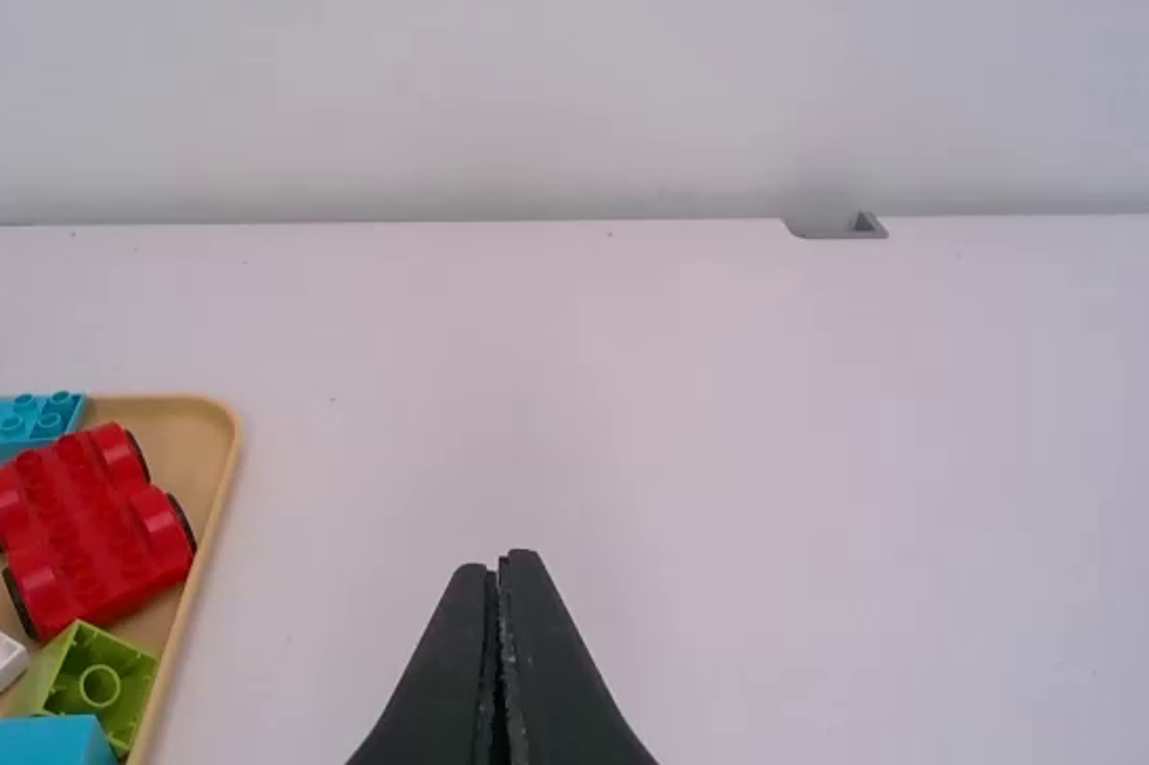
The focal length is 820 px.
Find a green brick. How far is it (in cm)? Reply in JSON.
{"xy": [97, 686], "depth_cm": 26.0}
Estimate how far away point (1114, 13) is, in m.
0.537
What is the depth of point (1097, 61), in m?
0.553
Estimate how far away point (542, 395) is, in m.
0.412
